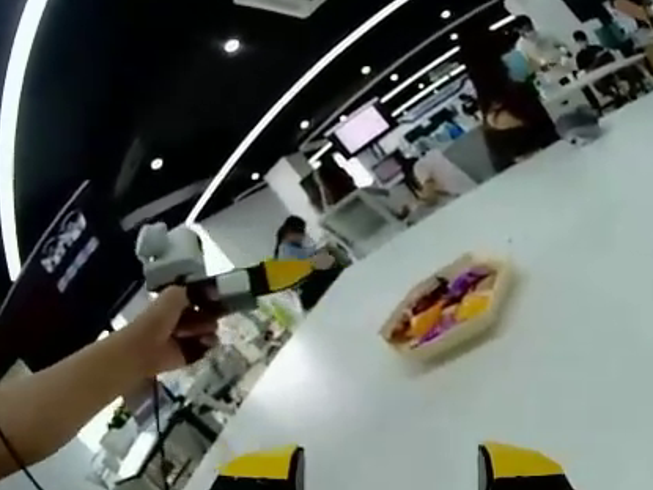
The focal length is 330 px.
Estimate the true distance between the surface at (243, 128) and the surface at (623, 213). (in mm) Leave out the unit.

4867

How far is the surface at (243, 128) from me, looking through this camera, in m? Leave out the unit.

4.580

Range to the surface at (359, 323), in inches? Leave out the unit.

26.7

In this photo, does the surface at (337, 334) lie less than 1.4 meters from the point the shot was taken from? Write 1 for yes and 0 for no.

1

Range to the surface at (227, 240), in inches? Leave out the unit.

214.7

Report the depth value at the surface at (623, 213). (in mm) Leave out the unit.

301

